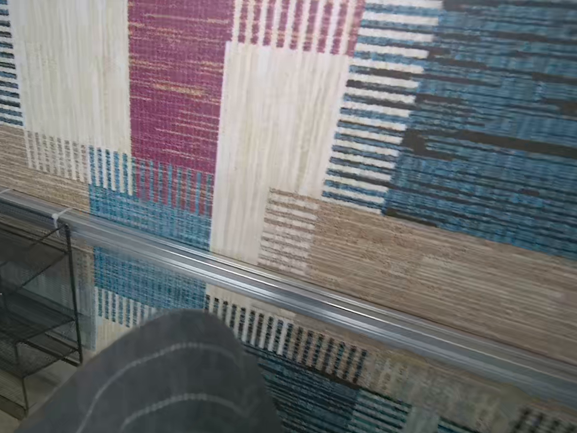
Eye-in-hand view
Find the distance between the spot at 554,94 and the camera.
0.345 m

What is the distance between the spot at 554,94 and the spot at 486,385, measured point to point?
0.330 m

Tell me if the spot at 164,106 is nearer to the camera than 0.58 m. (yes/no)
yes

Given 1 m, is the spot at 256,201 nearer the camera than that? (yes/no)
yes

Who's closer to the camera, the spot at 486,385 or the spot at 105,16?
the spot at 105,16

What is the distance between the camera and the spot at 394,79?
0.356 m

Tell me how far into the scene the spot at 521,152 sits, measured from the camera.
0.368 m

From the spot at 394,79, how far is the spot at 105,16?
0.357 m

